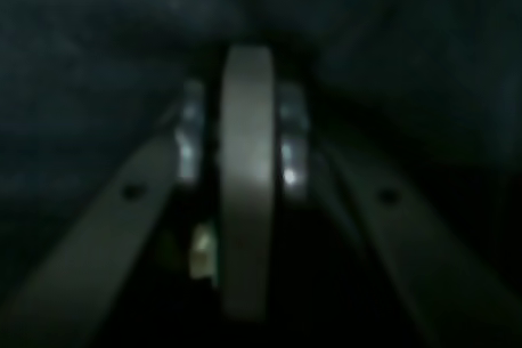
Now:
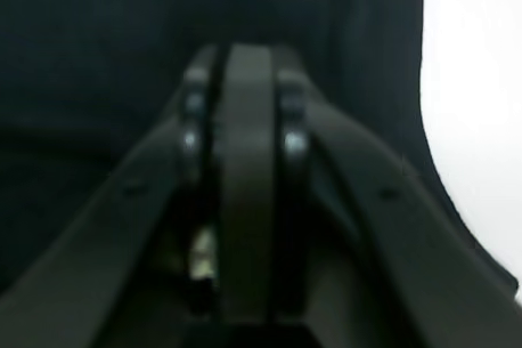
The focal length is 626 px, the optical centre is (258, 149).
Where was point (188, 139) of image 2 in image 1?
on the gripper
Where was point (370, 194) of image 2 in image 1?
on the gripper
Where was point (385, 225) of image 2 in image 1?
on the gripper
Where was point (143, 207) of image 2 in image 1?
on the gripper
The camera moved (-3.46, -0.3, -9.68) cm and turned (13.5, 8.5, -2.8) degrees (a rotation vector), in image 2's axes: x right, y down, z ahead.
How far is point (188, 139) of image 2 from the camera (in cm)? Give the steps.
Match in image 1: it moves with the camera, so can't triangulate
Depth by eye ≈ 9.6 cm
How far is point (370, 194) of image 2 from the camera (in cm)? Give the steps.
Match in image 1: it moves with the camera, so can't triangulate
Depth by eye ≈ 8.6 cm
